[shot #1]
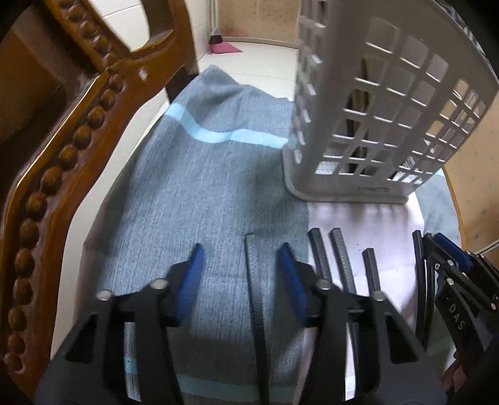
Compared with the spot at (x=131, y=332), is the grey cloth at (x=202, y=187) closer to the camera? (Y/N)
N

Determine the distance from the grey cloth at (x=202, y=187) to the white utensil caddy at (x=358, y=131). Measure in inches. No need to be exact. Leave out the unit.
4

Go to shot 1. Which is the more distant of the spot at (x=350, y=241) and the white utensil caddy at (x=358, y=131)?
spot at (x=350, y=241)

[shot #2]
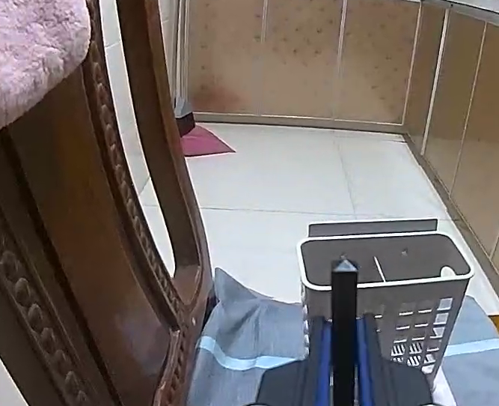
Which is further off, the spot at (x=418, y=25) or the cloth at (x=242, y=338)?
spot at (x=418, y=25)

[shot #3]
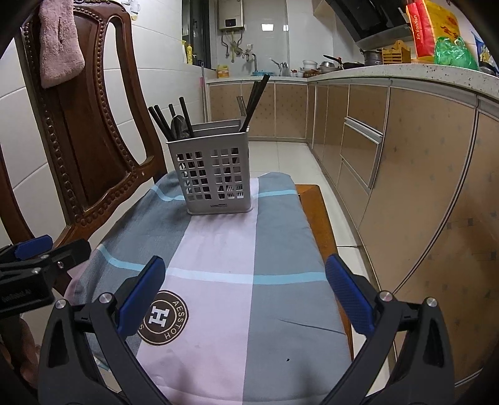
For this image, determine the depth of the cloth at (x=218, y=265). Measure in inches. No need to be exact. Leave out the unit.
11

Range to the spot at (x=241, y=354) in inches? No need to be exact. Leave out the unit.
6

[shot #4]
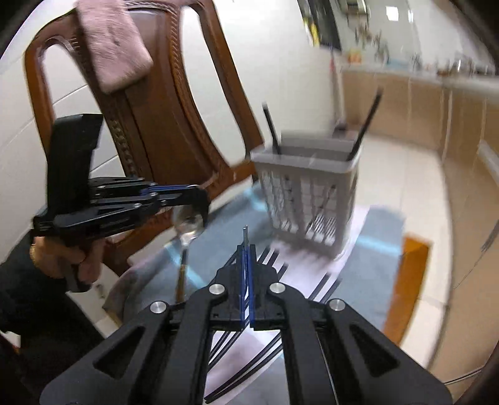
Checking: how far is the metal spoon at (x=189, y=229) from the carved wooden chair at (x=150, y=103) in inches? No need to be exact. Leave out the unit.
9

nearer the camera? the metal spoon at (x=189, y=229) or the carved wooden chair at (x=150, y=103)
metal spoon

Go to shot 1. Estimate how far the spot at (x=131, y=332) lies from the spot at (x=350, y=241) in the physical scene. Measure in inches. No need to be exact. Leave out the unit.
7

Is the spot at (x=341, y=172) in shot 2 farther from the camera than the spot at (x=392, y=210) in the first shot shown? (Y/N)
Y

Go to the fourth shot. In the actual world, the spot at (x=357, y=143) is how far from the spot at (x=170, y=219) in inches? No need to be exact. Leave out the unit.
12

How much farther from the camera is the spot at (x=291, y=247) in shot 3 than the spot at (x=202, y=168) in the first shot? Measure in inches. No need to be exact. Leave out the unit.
5

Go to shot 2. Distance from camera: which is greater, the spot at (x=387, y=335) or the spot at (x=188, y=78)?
spot at (x=188, y=78)

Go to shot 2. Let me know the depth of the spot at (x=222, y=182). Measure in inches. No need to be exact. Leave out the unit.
70

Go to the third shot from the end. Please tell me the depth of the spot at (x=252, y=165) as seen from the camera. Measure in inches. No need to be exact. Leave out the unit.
76

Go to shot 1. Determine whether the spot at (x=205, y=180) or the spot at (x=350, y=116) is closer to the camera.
spot at (x=350, y=116)

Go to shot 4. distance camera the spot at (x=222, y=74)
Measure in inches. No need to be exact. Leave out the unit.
13

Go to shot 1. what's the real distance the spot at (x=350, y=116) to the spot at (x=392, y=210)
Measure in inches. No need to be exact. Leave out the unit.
5

